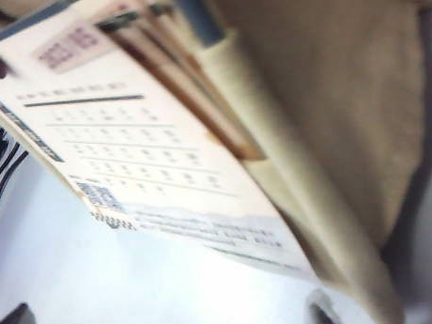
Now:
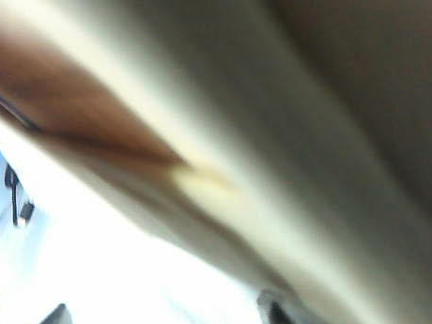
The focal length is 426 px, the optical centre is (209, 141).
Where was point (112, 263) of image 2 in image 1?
[97, 239]
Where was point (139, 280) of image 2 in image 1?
[127, 242]
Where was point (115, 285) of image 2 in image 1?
[103, 254]
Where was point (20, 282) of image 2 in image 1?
out of view
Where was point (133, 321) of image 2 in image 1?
[126, 274]
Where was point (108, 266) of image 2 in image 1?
[93, 242]
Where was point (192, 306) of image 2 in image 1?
[180, 243]
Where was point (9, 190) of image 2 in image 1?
out of view
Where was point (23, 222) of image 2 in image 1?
out of view
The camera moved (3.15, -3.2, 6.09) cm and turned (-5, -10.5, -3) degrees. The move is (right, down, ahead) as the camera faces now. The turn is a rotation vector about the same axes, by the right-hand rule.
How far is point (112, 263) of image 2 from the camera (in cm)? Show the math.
Same point in image 1: (97, 239)
Lens distortion: small
With the camera's turn undone = (97, 239) rotated by (5, 10.5, 3) degrees = (175, 194)
Parallax in y = 194 - 263 = -69 px
Pixels from centre = 194 - 141 = 53 px
Depth = (focal length × move down - pixels from centre × move ahead) / parallax = (426 × (-3.2) - 53 × 6.09) / (-69) = (-1363.2 - 322.77) / (-69) = -1685.97 / (-69) = 24.4 cm
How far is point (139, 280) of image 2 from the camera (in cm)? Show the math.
Same point in image 1: (127, 242)
Lens distortion: small
With the camera's turn undone = (127, 242) rotated by (5, 10.5, 3) degrees = (203, 200)
Parallax in y = 200 - 280 = -80 px
Pixels from centre = 200 - 141 = 59 px
Depth = (focal length × move down - pixels from centre × move ahead) / parallax = (426 × (-3.2) - 59 × 6.09) / (-80) = (-1363.2 - 359.31) / (-80) = -1722.51 / (-80) = 21.5 cm
